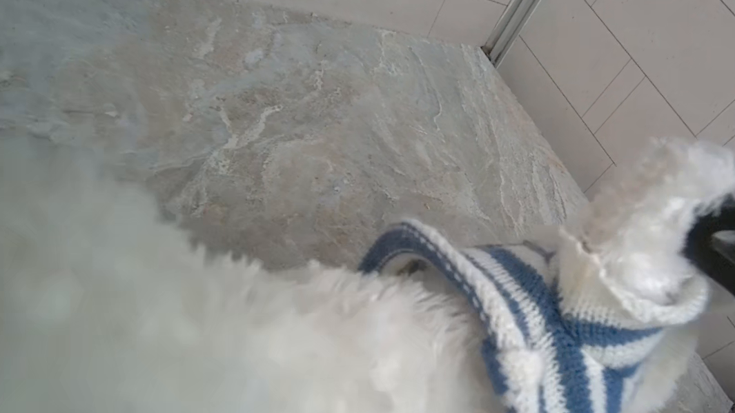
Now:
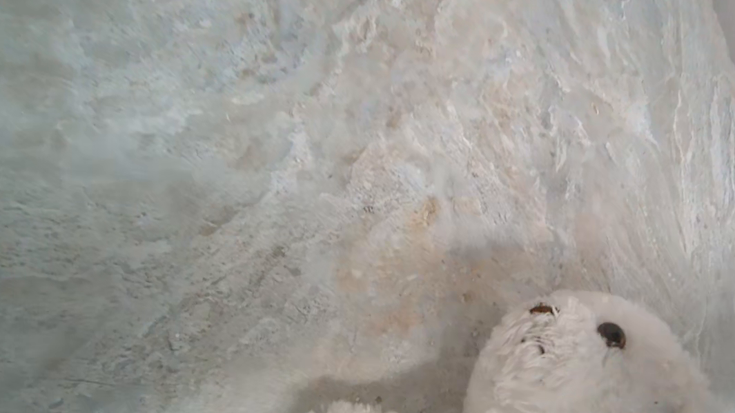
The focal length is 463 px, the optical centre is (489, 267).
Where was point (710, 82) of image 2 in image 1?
[528, 158]
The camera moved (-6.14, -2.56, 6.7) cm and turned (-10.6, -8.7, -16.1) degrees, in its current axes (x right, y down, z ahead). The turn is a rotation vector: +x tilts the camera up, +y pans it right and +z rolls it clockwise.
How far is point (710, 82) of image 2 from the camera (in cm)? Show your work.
Same point in image 1: (528, 158)
Lens distortion: small, but non-square pixels can throw off triangulation
Depth by eye ≈ 60.2 cm
